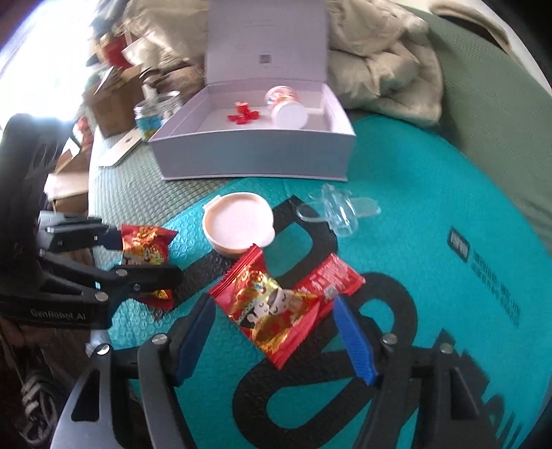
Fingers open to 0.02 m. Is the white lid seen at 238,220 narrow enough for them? no
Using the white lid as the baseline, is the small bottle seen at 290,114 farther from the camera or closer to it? farther
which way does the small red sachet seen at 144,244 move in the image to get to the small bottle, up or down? up
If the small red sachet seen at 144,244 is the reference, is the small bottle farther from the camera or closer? farther
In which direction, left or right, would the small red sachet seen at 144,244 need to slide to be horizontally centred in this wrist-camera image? right
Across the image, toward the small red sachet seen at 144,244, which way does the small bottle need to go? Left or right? left
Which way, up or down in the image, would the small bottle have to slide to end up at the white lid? down
